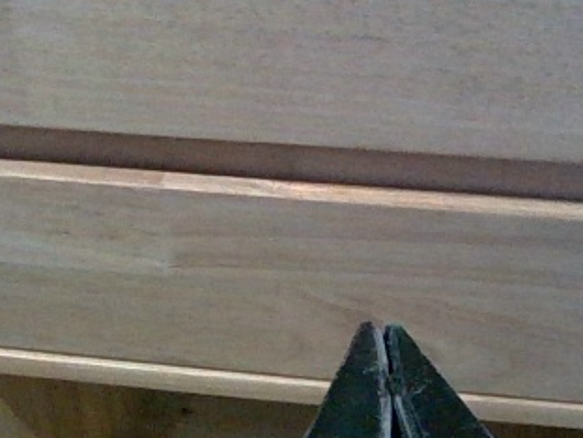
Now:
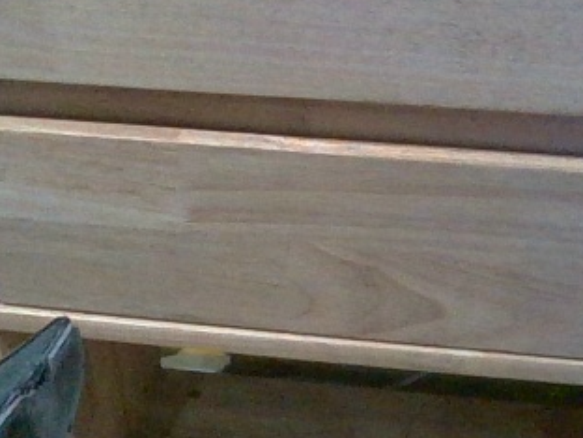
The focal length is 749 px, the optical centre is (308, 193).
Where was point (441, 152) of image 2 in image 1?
[436, 198]
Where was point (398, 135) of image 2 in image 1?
[391, 180]
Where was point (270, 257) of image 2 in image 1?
[258, 302]
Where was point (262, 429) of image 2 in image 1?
out of view
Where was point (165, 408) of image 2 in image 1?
[156, 428]
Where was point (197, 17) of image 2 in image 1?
[178, 62]
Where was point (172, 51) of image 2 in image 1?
[153, 96]
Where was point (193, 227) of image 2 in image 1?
[178, 272]
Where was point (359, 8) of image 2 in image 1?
[349, 53]
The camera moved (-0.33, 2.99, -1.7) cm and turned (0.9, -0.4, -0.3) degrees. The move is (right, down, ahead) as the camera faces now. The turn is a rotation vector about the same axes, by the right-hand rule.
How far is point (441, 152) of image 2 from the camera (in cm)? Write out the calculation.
Match in image 1: (436, 198)
Lens distortion: small
Without the rotation = (436, 198) rotated by (-0.9, 0.4, 0.3) degrees = (441, 210)
Disparity in y = 210 - 152 = 58 px
Pixels from centre = 210 - 193 = 17 px
Depth = (focal length × move down - pixels from centre × move ahead) / disparity = (749 × 2.99 - 17 × (-1.7)) / 58 = (2239.51 - (-28.9)) / 58 = 2268.41 / 58 = 39.1 cm
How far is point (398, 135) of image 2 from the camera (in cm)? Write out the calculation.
Match in image 1: (391, 180)
Lens distortion: small
Without the rotation = (391, 180) rotated by (-0.9, 0.4, 0.3) degrees = (396, 192)
Disparity in y = 192 - 135 = 57 px
Pixels from centre = 192 - 193 = -1 px
Depth = (focal length × move down - pixels from centre × move ahead) / disparity = (749 × 2.99 - (-1) × (-1.7)) / 57 = (2239.51 - 1.7) / 57 = 2237.81 / 57 = 39.3 cm
